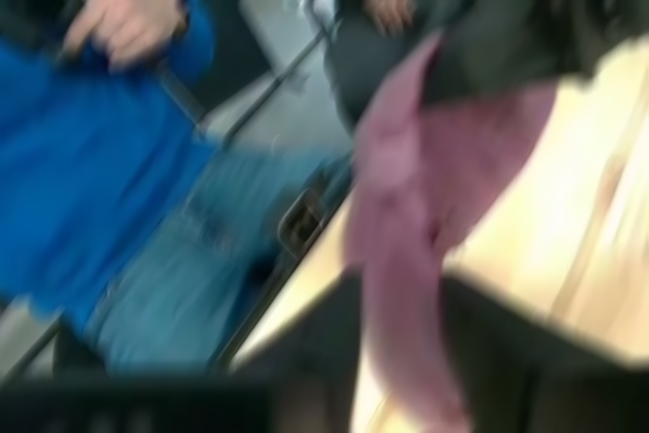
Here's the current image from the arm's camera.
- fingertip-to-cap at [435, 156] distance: 3.4 in
